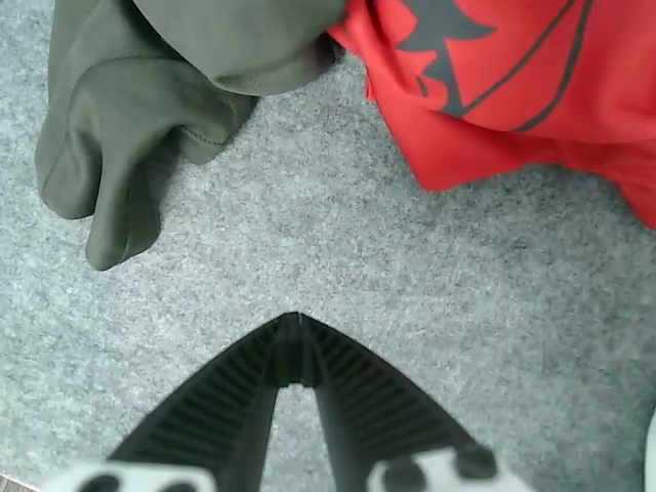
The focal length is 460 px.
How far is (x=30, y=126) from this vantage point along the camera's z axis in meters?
0.220

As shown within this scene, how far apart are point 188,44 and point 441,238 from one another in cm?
13.7

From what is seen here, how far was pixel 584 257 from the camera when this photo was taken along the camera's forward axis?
8.73 inches

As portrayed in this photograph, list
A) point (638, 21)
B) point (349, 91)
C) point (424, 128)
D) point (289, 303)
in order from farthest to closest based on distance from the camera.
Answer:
1. point (289, 303)
2. point (349, 91)
3. point (424, 128)
4. point (638, 21)

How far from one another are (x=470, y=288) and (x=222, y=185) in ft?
0.427

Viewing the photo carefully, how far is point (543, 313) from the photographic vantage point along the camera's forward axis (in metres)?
0.228

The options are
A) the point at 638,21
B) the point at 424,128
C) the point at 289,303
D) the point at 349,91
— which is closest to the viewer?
the point at 638,21

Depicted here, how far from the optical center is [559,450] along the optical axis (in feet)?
0.797

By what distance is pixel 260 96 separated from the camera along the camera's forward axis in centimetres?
21.2

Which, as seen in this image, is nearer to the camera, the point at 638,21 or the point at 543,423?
the point at 638,21

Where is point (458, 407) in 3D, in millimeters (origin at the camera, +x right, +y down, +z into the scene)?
(68, 82, 239)

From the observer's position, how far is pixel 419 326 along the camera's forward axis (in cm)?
23.1

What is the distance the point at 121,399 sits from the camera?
0.247 meters

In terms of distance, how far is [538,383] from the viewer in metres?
0.236

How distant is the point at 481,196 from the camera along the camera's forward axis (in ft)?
0.712

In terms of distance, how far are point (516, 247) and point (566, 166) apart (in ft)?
0.140

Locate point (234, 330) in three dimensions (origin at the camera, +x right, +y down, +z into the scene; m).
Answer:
(-0.047, 0.043, 0.237)

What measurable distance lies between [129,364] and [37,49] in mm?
158

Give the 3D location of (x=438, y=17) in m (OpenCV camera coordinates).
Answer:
(0.038, -0.077, 0.157)

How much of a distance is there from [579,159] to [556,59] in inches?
2.09

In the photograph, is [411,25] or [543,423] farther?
[543,423]

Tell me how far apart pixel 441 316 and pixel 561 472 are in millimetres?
109

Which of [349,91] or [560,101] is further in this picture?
[349,91]
